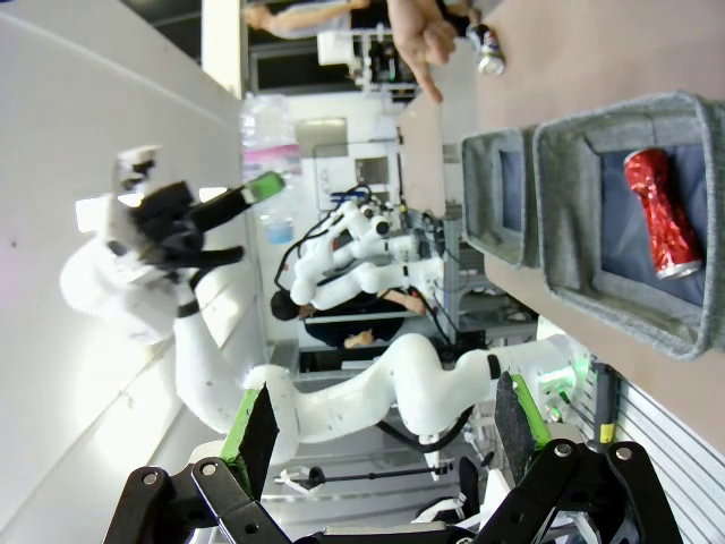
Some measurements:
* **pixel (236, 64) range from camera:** 554 centimetres
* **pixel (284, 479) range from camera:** 191 centimetres
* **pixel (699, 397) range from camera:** 31 centimetres
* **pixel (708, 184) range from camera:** 22 centimetres
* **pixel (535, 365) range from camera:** 81 centimetres
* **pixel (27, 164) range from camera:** 150 centimetres
